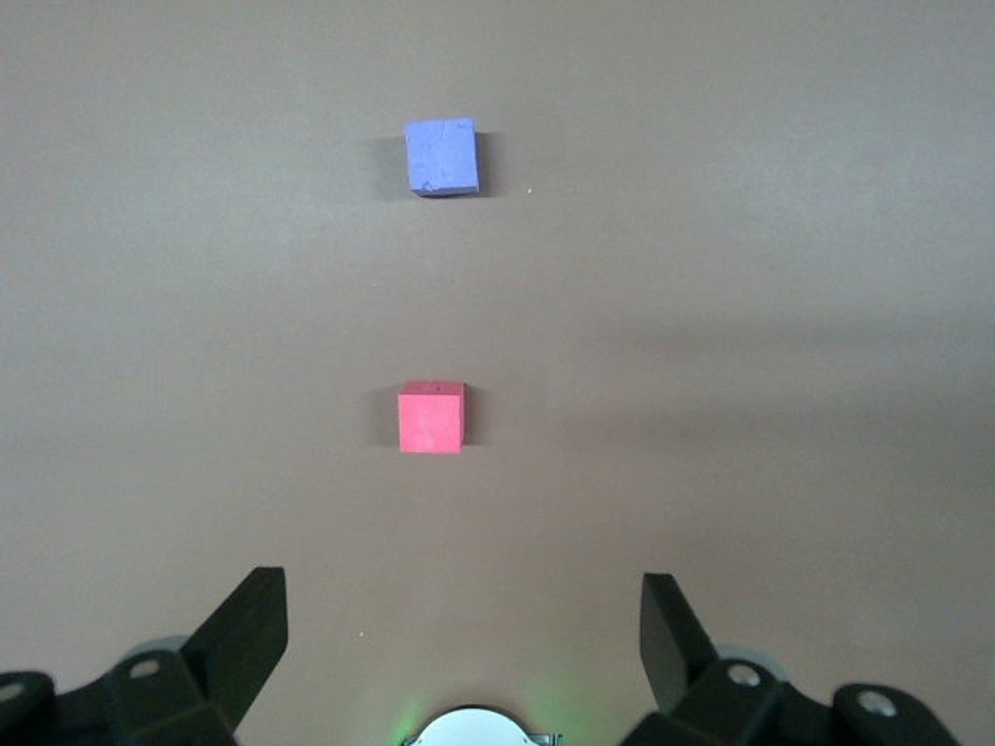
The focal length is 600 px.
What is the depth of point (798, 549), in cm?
68.0
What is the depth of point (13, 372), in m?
0.636
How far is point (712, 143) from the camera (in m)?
0.591
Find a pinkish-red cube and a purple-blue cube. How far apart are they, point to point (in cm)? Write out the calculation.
Pinkish-red cube: at (431, 417), depth ≈ 58.7 cm
Purple-blue cube: at (442, 157), depth ≈ 53.8 cm
Gap across the image ≈ 23.6 cm
Depth gap = 58.7 − 53.8 = 4.9 cm
Total distance = √(gap across the image² + depth gap²) = √(23.6² + 4.9²) = 24.1 cm
